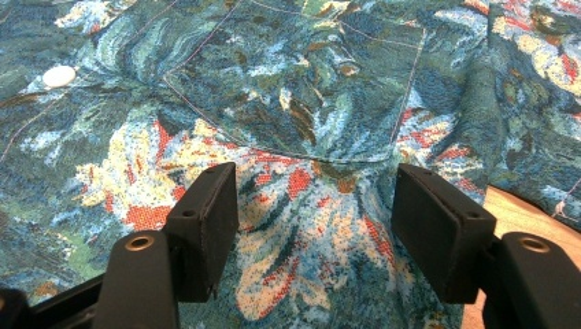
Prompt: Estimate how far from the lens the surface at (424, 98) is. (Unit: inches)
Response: 5.3 inches.

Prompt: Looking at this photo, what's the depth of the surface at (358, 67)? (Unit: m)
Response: Approximately 0.144 meters.

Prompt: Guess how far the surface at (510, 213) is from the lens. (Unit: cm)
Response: 10.9 centimeters or so.

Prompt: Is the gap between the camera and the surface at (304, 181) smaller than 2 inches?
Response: no

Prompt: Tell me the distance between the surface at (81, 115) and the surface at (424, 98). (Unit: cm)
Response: approx 15.3 centimeters

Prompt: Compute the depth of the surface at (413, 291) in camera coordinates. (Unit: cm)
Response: Close to 9.3 centimeters.

